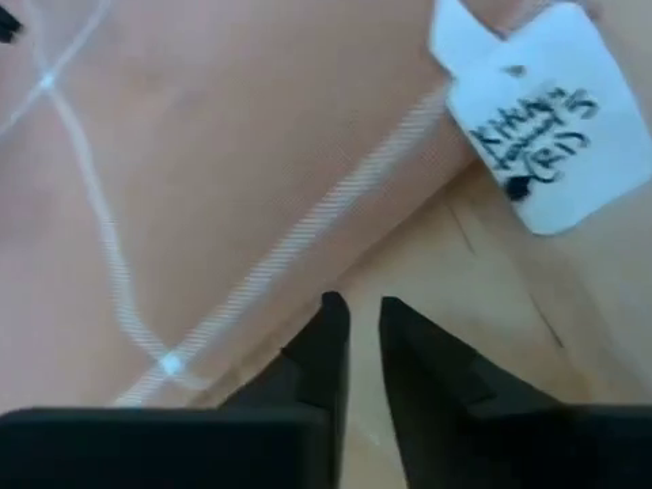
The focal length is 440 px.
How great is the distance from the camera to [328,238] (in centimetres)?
14.4

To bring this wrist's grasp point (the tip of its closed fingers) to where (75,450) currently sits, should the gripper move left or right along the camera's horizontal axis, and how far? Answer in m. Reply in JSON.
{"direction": "left", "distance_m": 0.032}

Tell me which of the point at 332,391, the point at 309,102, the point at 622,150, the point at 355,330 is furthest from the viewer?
the point at 309,102

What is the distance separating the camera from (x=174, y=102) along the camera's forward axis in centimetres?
20.3

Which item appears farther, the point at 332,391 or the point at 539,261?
the point at 539,261

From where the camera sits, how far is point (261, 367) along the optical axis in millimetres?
149

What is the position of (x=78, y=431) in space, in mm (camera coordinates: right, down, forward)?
(-19, 15, 34)

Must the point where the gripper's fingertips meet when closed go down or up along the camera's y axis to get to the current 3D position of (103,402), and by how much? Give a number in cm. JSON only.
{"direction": "down", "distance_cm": 4.9}

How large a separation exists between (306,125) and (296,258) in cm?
5.0

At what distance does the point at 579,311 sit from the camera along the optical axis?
0.104 m

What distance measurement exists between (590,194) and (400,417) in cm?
7.2

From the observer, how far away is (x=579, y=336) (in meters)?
0.102

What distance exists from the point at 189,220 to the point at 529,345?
0.443 feet

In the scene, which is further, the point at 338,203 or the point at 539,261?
the point at 338,203

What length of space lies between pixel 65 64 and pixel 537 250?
27.9cm

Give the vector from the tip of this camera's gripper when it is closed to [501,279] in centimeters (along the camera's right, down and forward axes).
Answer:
(3.4, -0.9, 0.8)

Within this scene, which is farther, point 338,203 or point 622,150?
point 338,203

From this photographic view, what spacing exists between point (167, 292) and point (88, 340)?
52mm

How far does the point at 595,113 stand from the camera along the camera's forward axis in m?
0.108

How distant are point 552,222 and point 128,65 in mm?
217

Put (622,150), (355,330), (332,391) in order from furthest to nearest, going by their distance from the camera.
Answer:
(355,330) > (622,150) > (332,391)

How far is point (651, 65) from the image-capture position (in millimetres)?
113

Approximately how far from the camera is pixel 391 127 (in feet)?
0.468

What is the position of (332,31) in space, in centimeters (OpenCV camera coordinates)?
(0.2, -8.0, 16.5)

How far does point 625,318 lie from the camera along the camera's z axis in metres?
0.099

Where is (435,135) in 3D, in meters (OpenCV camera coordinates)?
(0.032, -0.032, 0.130)

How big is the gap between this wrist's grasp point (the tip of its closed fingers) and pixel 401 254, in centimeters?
2.8
